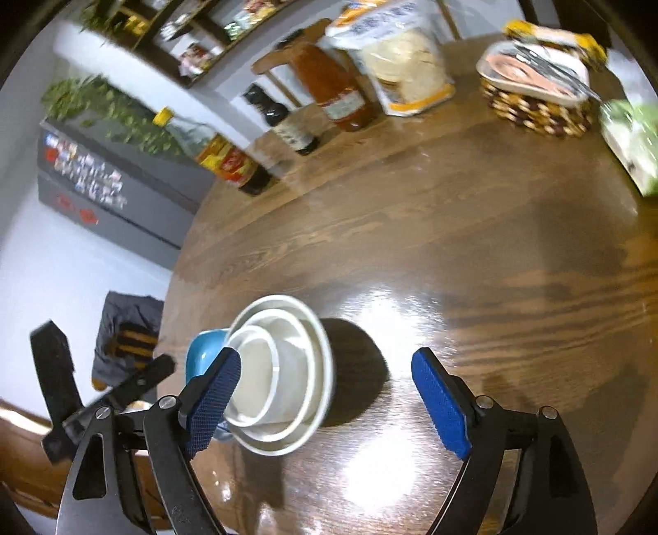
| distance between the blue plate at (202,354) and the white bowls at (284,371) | 0.231 m. |
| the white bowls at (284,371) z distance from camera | 0.170 m. |
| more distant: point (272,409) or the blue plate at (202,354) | The blue plate at (202,354). |
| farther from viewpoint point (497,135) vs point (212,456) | Point (212,456). |
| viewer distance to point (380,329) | 0.216 m. |
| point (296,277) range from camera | 0.302 m. |
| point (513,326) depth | 0.150 m. |
